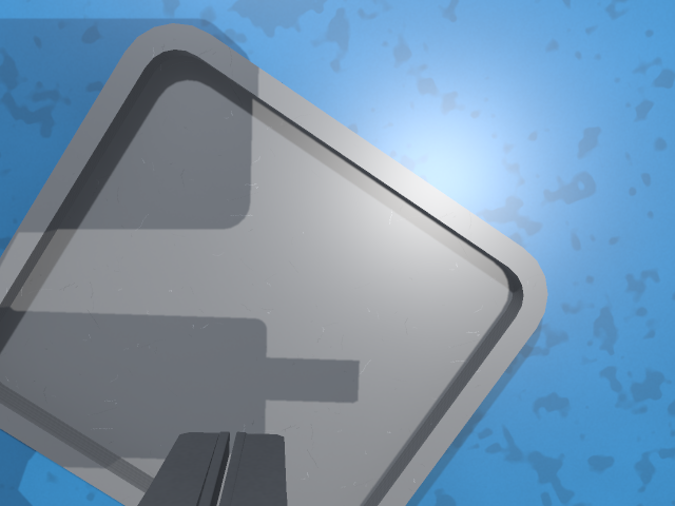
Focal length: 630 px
Input: Range to pixel (x=291, y=112) (m)? Digits only.
Output: 0.166
Input: Distance of pixel (x=198, y=106) from the lens (m)? Digits only.
Output: 0.174
Input: How far does the tray seen at (x=240, y=290) lie from the point of view of this shot (m)? Digits only.
Output: 0.181
Input: How far is pixel (x=614, y=196) from the tray seen at (x=240, y=290) (m)? Digits only.
Output: 0.110
